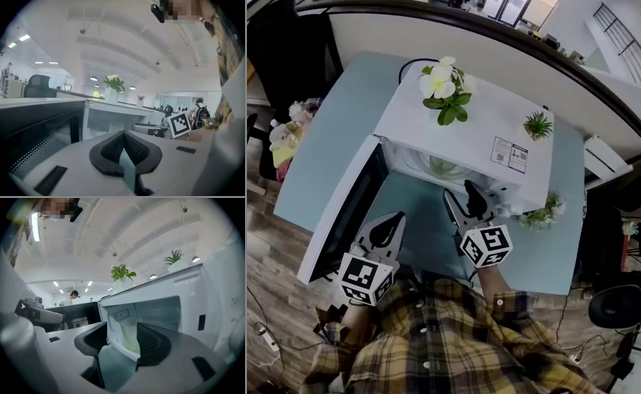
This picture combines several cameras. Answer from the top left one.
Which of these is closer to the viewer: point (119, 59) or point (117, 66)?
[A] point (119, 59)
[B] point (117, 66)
A
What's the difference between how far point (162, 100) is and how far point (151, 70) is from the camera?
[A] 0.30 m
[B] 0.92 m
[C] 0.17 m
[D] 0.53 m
B
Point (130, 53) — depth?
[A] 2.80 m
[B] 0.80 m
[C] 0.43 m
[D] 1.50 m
A
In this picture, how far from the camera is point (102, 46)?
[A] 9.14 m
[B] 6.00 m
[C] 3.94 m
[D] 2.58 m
D
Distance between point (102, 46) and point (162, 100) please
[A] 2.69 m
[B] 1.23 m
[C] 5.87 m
C
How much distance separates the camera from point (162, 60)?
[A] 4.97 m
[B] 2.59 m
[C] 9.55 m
B
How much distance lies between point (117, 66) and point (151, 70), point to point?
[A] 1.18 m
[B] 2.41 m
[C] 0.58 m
B
